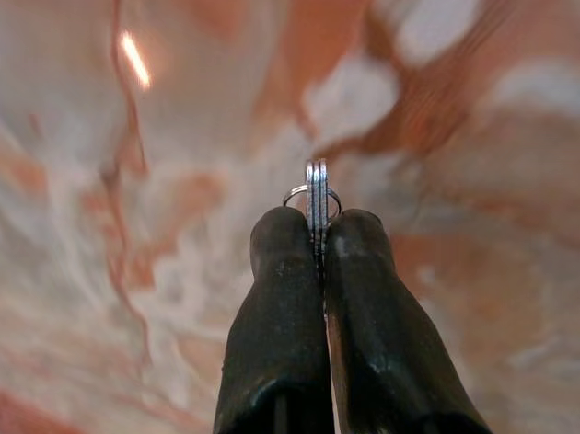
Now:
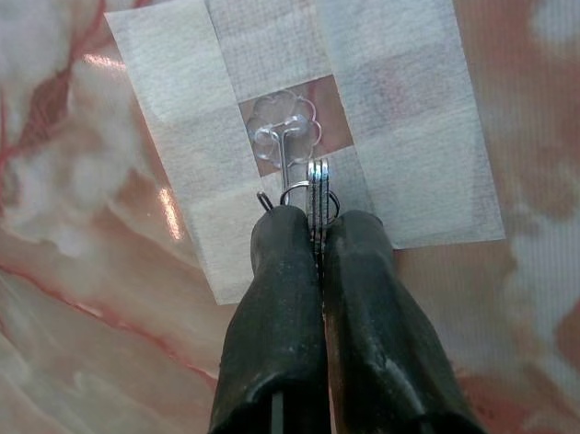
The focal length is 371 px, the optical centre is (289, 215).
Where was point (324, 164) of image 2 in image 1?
moved
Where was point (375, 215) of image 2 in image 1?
moved
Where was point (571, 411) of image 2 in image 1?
out of view
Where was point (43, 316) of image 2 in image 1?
out of view
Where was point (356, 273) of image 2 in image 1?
on the gripper
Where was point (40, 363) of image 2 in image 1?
out of view
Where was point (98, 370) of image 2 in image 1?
out of view
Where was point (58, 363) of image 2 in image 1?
out of view
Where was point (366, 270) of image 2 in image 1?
on the gripper
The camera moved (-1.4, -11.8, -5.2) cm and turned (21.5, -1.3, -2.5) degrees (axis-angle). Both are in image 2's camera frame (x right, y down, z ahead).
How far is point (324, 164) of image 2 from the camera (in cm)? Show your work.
In image 1: it moved, so can't triangulate
Depth ≈ 9.9 cm
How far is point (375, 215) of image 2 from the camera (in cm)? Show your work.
In image 1: it moved, so can't triangulate
Depth ≈ 11.4 cm
